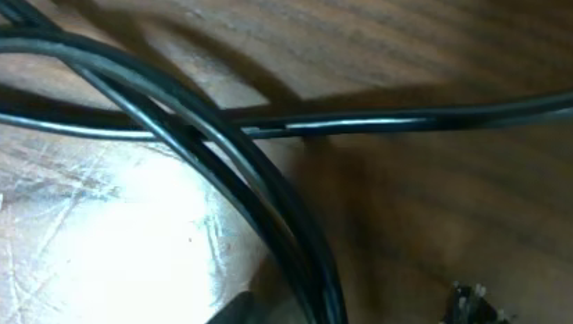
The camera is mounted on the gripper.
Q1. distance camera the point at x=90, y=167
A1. about 9.7 centimetres

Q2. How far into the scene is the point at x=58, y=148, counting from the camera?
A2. about 9.7 centimetres

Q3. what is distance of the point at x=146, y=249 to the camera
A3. about 9.8 centimetres

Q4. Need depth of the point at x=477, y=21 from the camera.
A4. about 8.3 centimetres

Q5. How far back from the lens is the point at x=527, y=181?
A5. about 8.7 centimetres

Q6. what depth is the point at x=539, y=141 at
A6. about 8.6 centimetres

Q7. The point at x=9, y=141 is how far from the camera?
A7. about 9.7 centimetres

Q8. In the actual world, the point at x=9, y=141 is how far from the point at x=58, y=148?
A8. about 1.0 centimetres

